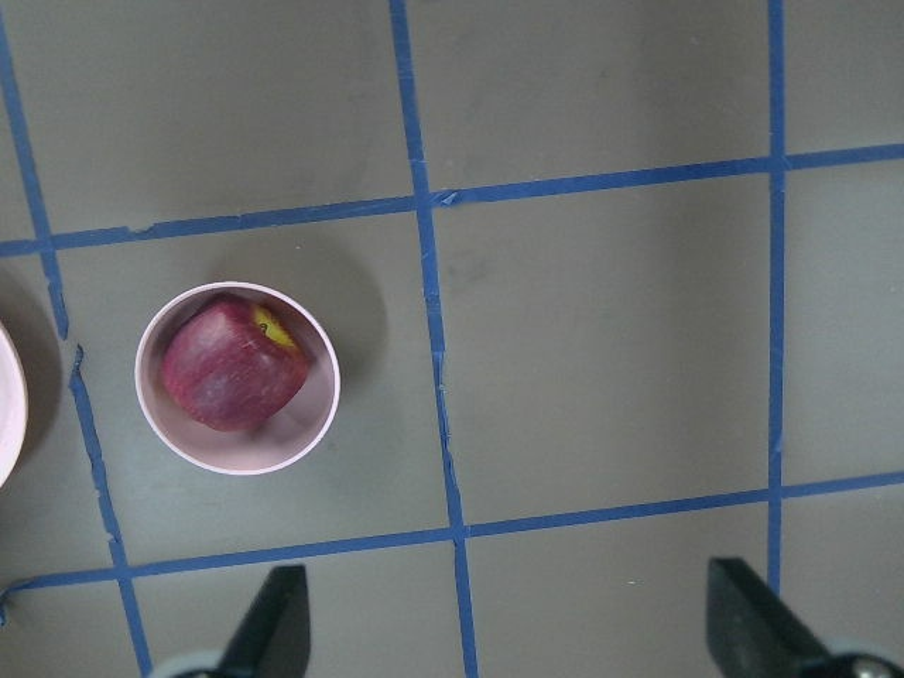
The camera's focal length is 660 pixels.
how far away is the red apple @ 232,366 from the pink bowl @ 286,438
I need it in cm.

6.9 centimetres

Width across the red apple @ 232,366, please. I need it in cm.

7.3 centimetres

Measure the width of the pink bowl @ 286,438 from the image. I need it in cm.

11.9 centimetres

